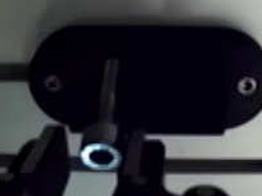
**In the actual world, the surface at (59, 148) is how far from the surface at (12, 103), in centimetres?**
6.4cm

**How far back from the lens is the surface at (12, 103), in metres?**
0.228m

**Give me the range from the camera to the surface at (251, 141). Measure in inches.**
9.0in

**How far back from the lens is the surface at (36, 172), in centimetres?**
14.8cm

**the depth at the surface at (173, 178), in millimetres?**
242mm

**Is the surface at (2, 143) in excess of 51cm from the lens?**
Nope

